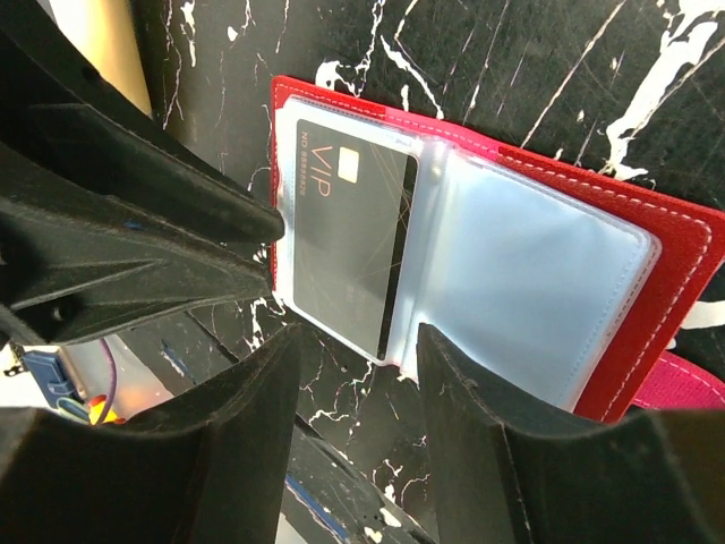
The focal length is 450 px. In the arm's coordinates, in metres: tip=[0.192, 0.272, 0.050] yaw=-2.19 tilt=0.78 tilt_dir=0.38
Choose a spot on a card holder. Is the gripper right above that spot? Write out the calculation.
Card holder: pixel (532, 261)
Where the gripper would land: (400, 307)
Error right in the image: about 0.044 m
Error up in the image: about 0.033 m
Image right, in the arm's axes = (cos(yaw), sin(yaw)) = (cos(-2.19), sin(-2.19)) = (-0.580, -0.814)
Image up, in the arm's axes = (-sin(yaw), cos(yaw)) = (0.814, -0.580)
Move = error right * image right + error up * image up = 0.044 * (-0.580, -0.814) + 0.033 * (0.814, -0.580) = (0.001, -0.055) m
Target = tip + move = (0.192, 0.272) + (0.001, -0.055) = (0.193, 0.217) m
Length of the move = sqrt(0.001^2 + (-0.055)^2) = 0.055 m
Lined up (within 0.02 m)? 0.055 >= 0.02, so no
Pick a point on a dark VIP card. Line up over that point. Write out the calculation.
Dark VIP card: pixel (354, 181)
Where the gripper would land: (400, 307)
Error right in the image: about -0.020 m
Error up in the image: about 0.045 m
Image right, in the arm's axes = (cos(yaw), sin(yaw)) = (cos(-2.19), sin(-2.19)) = (-0.580, -0.814)
Image up, in the arm's axes = (-sin(yaw), cos(yaw)) = (0.814, -0.580)
Move = error right * image right + error up * image up = -0.020 * (-0.580, -0.814) + 0.045 * (0.814, -0.580) = (0.048, -0.010) m
Target = tip + move = (0.192, 0.272) + (0.048, -0.010) = (0.240, 0.262) m
Length of the move = sqrt(0.048^2 + (-0.010)^2) = 0.049 m
Lined up before moving (within 0.02 m)? 0.049 >= 0.02, so no
